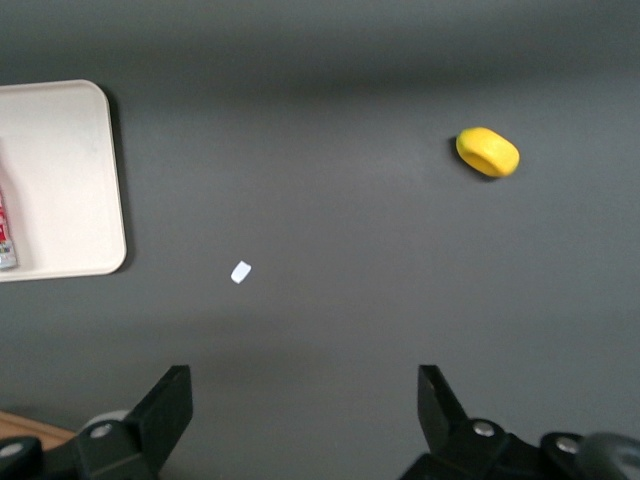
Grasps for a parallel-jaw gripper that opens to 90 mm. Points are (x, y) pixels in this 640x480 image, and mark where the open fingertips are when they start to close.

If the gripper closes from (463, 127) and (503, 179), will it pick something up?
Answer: Yes

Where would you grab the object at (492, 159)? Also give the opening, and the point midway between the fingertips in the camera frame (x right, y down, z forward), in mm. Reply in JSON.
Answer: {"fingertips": [[465, 176], [503, 129]], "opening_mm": 82, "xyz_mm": [219, -120, 527]}

